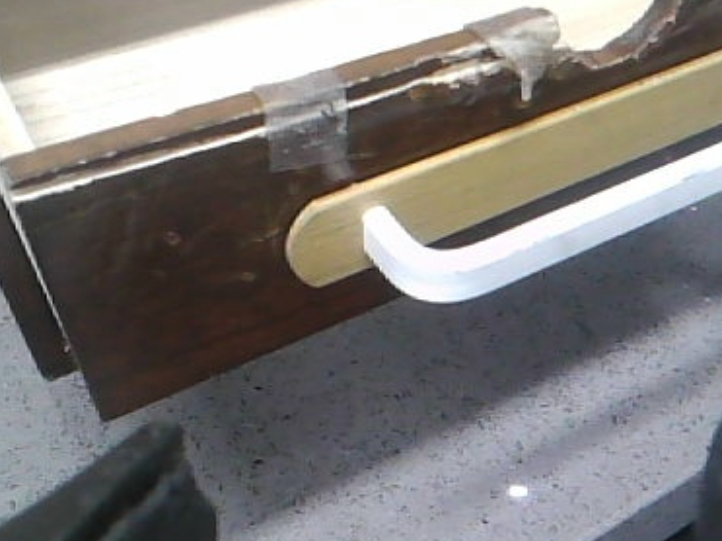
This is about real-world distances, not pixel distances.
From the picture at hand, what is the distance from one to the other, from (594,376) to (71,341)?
0.765 ft

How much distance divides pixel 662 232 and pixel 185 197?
300 millimetres

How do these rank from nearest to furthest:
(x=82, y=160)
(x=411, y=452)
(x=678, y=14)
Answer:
1. (x=82, y=160)
2. (x=678, y=14)
3. (x=411, y=452)

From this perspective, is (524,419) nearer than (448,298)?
No

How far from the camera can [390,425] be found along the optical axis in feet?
1.270

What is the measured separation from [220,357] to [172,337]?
0.017 m

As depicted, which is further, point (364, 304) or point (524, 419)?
point (524, 419)

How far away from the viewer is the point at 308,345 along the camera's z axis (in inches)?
16.63

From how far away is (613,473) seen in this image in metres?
0.361

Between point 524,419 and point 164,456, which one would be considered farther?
point 524,419

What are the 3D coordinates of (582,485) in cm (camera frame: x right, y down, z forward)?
(8.5, 8.2, 35.9)

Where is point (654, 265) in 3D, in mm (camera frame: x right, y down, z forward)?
(139, -2, 441)

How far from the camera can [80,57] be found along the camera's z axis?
1.190ft

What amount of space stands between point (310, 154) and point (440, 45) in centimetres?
4.2

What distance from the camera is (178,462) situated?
10.2 cm

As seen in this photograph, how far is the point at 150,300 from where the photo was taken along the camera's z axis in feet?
0.780

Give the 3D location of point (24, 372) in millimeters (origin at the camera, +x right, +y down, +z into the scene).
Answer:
(-142, 43, 425)

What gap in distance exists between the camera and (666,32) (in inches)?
10.17

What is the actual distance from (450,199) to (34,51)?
19.2 cm

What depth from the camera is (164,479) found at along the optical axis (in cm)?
9.8

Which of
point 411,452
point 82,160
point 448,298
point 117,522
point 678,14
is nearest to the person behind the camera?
point 117,522

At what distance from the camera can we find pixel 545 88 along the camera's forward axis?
0.808 ft

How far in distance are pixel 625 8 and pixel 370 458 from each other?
20.5 cm
